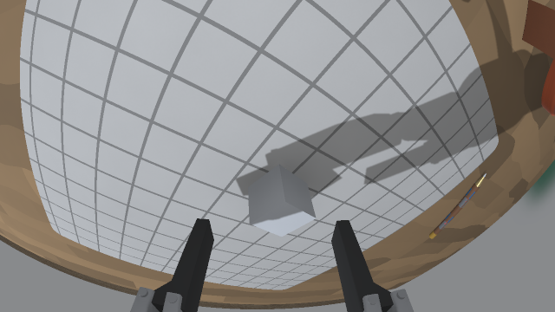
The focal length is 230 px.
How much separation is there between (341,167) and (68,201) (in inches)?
9.58

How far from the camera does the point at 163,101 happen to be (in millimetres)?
103

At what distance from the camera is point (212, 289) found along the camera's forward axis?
0.33 m

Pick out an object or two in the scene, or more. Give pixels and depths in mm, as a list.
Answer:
- pen [457, 207]: 230 mm
- cube [279, 202]: 123 mm

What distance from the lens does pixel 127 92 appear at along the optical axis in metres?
0.10

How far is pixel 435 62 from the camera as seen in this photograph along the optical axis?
102mm

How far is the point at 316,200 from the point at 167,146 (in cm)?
11.5

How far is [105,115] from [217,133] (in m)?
0.07

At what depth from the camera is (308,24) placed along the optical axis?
0.285 feet

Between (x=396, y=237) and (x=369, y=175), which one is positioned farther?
(x=396, y=237)

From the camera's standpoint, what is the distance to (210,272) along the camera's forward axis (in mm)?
265

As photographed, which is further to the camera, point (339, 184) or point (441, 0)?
point (339, 184)

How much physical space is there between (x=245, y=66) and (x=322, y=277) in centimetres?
34.8

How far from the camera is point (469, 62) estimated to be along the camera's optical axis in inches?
3.97

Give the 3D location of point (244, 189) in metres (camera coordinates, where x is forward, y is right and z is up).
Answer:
(0.155, -0.023, -0.023)

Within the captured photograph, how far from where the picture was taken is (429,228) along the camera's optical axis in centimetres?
26.8

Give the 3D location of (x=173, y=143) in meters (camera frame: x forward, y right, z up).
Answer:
(0.121, -0.060, 0.007)
